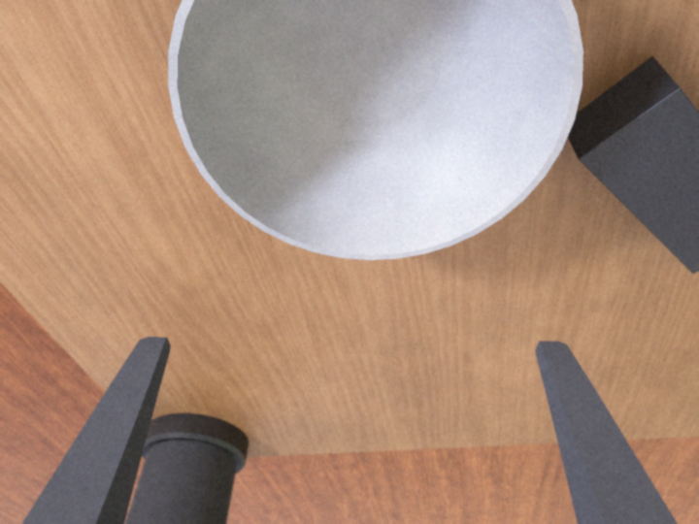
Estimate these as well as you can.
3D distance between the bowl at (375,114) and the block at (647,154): 11.2 cm.
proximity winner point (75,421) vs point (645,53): Point (645,53).
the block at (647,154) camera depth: 21.1 cm.
